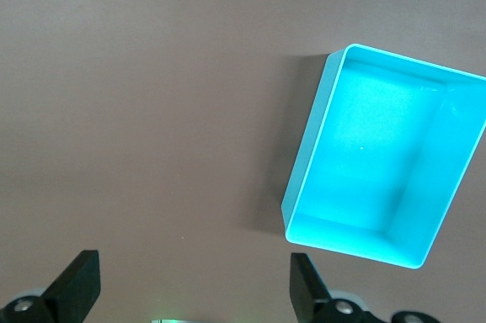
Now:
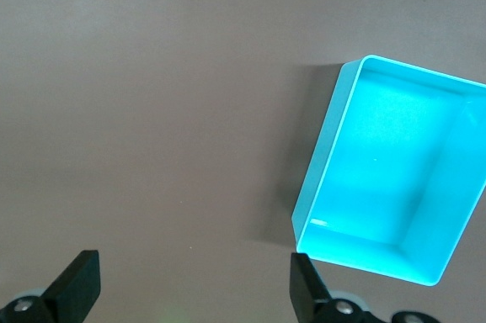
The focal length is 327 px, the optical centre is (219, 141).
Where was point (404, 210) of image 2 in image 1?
[390, 197]
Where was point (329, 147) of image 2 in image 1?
[315, 135]
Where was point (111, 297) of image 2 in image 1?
[104, 288]
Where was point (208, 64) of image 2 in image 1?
[197, 56]
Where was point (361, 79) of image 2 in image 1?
[345, 69]
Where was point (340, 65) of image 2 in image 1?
[326, 55]
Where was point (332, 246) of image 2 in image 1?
[320, 233]
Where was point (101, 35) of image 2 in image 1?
[90, 28]
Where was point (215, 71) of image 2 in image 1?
[203, 63]
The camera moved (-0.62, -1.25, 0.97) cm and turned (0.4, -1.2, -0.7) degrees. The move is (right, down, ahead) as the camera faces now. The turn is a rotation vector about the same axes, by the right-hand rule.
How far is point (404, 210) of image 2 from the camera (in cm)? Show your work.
In image 1: (390, 197)
Lens distortion: small
Without the rotation = (390, 197) rotated by (-0.4, 1.2, 0.7) degrees = (398, 202)
Disparity in y = 202 - 210 = -8 px, too small to triangulate
Estimated depth ~ 59.6 cm
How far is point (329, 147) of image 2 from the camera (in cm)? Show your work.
In image 1: (315, 135)
Lens distortion: small
Without the rotation = (315, 135) rotated by (-0.4, 1.2, 0.7) degrees = (323, 138)
Disparity in y = 138 - 147 = -9 px, too small to triangulate
Estimated depth ~ 46.7 cm
